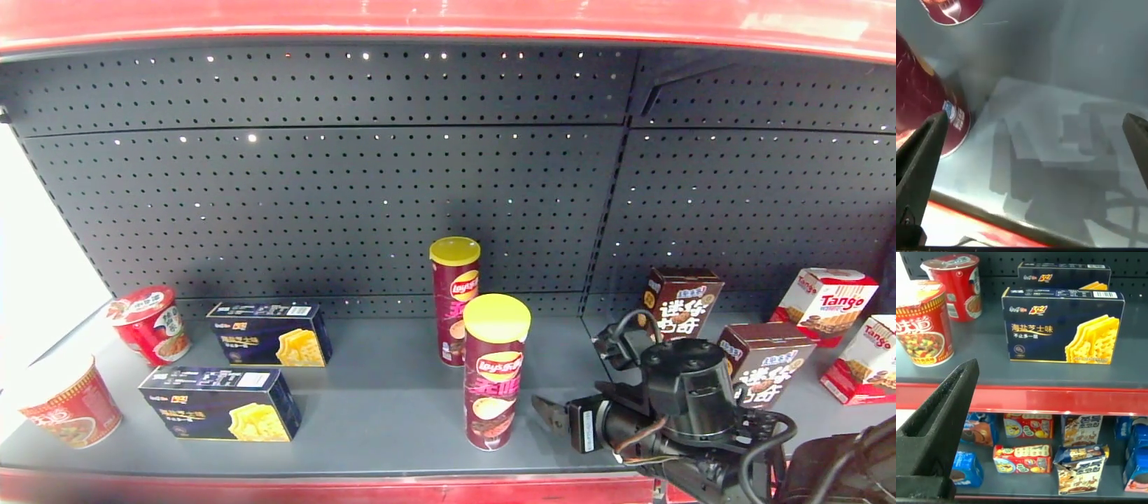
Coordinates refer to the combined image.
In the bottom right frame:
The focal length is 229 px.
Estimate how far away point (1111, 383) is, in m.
0.31
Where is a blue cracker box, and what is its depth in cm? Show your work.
Location: (1063, 325)
Edge pixels: (1005, 323), (1119, 328)
Apparent span = √((1119 − 1005)² + (328 − 323)²) = 114 px
Real span ≈ 15.3 cm
Depth = focal length × real span ÷ apparent span = 229 × 15.3 ÷ 114 = 30.7 cm
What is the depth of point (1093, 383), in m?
0.31
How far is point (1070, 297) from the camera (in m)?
0.28
